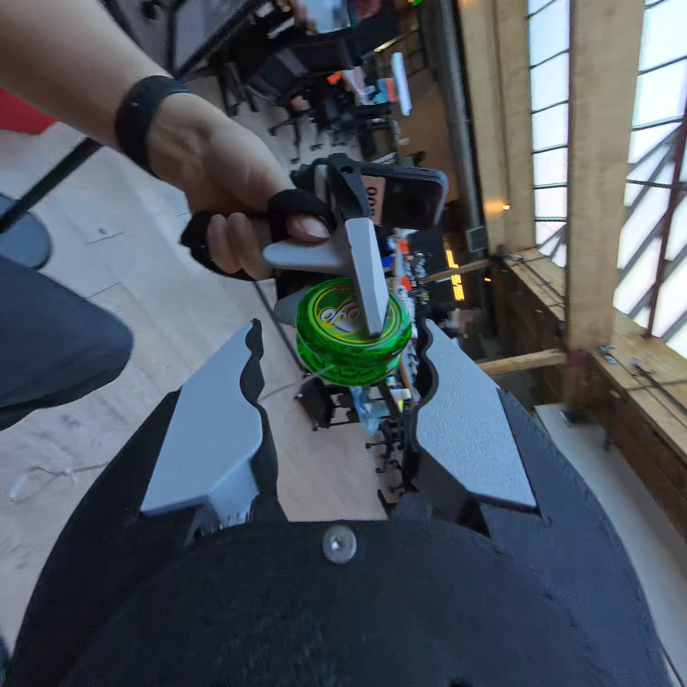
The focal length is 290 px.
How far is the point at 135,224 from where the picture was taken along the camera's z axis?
1198mm

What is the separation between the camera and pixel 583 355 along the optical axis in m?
4.693

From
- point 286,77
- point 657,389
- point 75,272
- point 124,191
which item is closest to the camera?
point 75,272

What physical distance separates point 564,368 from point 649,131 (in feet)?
13.509

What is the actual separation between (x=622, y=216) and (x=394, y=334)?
5.107m

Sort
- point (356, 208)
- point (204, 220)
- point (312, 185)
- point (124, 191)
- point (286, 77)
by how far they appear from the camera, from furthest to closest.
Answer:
point (286, 77)
point (124, 191)
point (312, 185)
point (204, 220)
point (356, 208)

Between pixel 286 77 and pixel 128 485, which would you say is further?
pixel 286 77

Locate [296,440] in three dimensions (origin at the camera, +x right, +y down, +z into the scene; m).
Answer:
(-0.316, 0.653, 1.937)

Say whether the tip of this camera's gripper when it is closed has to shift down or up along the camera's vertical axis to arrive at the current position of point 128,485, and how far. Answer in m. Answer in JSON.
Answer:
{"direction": "down", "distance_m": 0.044}

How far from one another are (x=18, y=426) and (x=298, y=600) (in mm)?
1111

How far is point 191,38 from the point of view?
0.484 meters

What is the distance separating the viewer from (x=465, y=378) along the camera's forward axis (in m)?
0.093

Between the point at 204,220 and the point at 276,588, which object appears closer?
the point at 276,588

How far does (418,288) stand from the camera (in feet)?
11.724

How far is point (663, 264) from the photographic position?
12.458 ft

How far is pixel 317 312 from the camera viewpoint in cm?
13.8

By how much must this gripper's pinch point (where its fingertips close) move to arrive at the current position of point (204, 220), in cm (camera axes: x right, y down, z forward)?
(-8.9, -6.7, 3.5)

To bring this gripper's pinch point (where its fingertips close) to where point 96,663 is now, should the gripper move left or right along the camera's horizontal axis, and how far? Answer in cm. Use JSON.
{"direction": "left", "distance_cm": 3.1}

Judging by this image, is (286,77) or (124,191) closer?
(124,191)

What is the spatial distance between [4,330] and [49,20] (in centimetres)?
32.8

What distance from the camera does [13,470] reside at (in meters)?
0.724

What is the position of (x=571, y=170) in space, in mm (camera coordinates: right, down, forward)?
(2693, -2044, 3398)

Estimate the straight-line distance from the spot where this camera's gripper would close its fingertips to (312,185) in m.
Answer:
0.129

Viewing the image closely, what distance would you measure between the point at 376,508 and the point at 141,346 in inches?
113.30

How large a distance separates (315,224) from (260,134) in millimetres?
3006

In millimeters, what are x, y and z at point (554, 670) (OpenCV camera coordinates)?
(28, 43, 38)

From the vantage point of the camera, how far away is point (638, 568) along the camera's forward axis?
342.4 centimetres
